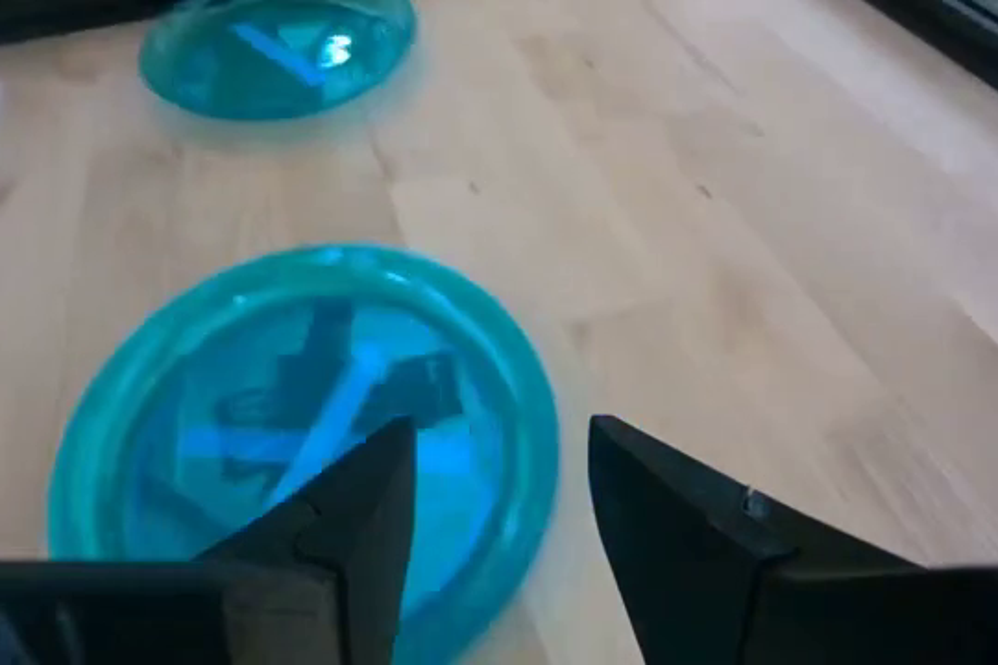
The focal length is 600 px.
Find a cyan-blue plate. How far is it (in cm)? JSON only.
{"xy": [326, 340], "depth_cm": 22.4}
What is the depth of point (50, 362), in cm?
22.6
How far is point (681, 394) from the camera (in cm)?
20.5
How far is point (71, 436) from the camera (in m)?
0.202
